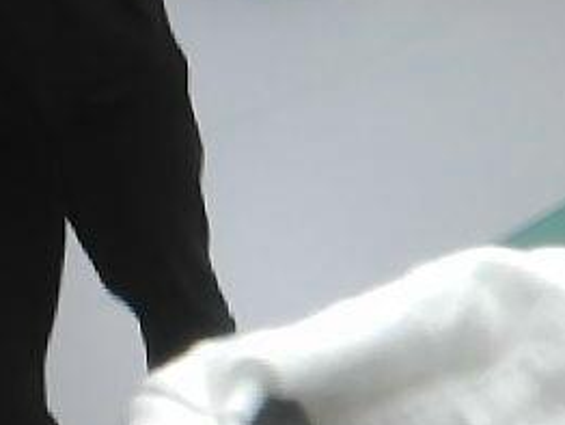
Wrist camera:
Question: I need the actual distance from the surface at column 354, row 255 to the surface at column 443, row 29, not the on-screen one. Roughly is fine. Reply in plain English.
Answer: Between the surface at column 354, row 255 and the surface at column 443, row 29, the distance is 3 feet.

Question: Is the surface at column 39, row 313 nearer to the camera than the surface at column 486, row 121, or the other way round? Reply in plain English.
Answer: Looking at the surface at column 486, row 121 and the surface at column 39, row 313, what sits nearer the lens is the surface at column 39, row 313.

Question: What's the range from the camera to the surface at column 272, row 162? Roughly is fine. Reply in plain English.
Answer: Seen from the camera, the surface at column 272, row 162 lies at a depth of 7 feet.

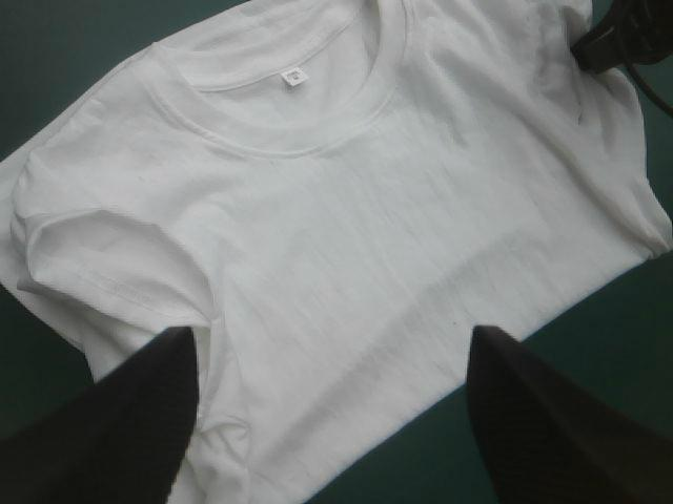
Question: I need the actual distance from the surface at column 370, row 186 to the surface at column 99, row 487, not the on-screen one. Roughly is fine. Reply in plain English.
Answer: Between the surface at column 370, row 186 and the surface at column 99, row 487, the distance is 1 foot.

